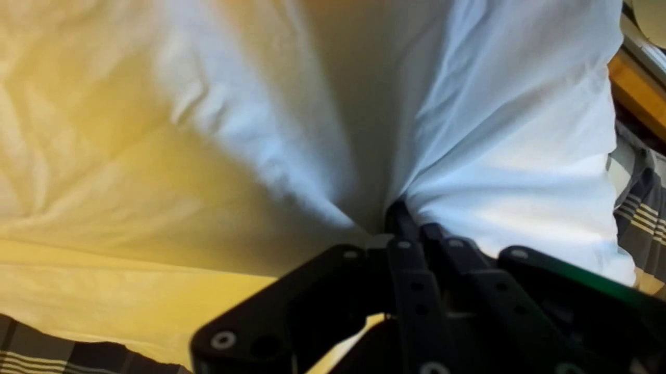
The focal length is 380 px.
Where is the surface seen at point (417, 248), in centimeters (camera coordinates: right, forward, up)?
(2.6, 12.3, -1.9)

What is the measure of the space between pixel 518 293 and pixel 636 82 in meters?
0.536

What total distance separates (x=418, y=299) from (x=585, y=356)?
0.111 feet

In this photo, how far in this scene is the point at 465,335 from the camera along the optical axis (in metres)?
0.088

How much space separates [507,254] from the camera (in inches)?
4.70

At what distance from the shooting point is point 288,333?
3.52 inches

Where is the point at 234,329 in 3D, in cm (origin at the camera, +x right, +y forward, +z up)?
(-2.3, 8.8, -3.2)

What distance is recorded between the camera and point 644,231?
604mm

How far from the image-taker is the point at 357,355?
3.29 inches

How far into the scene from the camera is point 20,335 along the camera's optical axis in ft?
1.743

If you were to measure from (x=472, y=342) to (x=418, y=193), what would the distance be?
0.066 metres

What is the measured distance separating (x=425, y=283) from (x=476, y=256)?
29mm

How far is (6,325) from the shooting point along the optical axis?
0.524 metres

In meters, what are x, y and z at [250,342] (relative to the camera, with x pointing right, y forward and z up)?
(-0.019, 0.085, -0.034)

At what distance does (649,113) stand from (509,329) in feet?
1.875

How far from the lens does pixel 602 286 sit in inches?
4.03

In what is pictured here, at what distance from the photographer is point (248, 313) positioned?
0.305 feet
